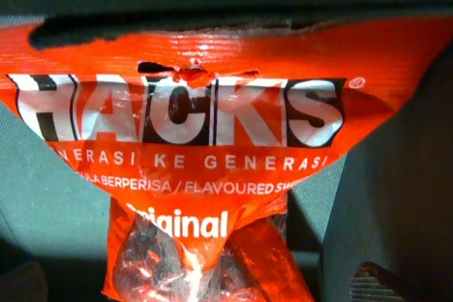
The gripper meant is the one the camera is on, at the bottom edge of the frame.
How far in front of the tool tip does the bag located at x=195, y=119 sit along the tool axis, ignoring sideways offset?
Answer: 0.4in along the approach axis.
